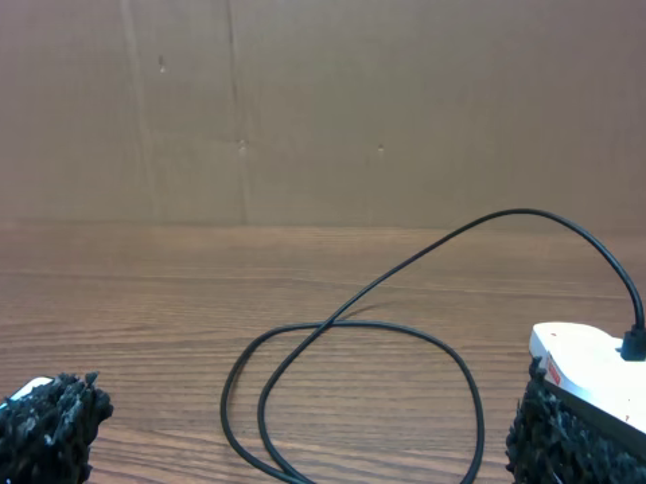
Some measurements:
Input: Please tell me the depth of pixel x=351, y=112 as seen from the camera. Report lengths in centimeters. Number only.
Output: 57.2
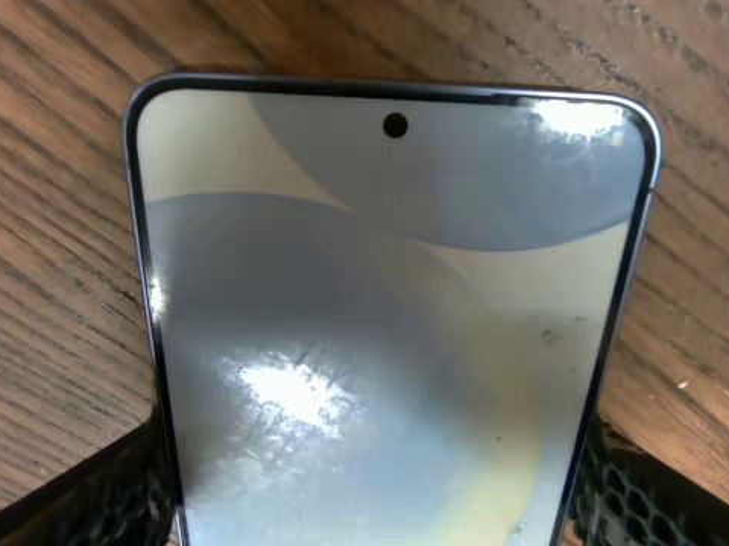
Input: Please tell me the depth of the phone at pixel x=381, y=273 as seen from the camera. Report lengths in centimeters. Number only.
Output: 7.6
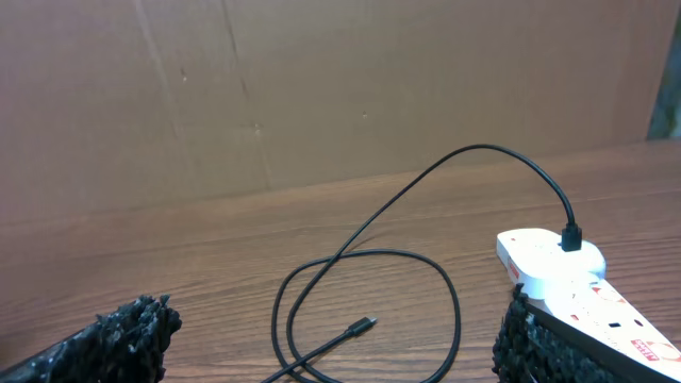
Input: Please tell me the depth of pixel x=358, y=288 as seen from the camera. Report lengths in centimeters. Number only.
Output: 37.4
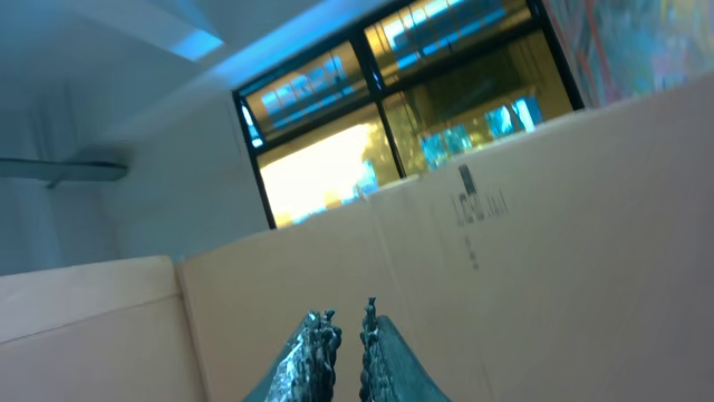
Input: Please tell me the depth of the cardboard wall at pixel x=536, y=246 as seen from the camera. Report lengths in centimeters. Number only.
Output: 76.5
